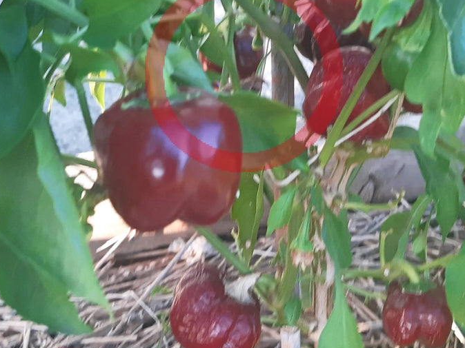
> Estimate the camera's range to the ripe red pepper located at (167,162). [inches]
~15.7 inches
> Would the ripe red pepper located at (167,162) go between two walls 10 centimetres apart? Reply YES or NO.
YES
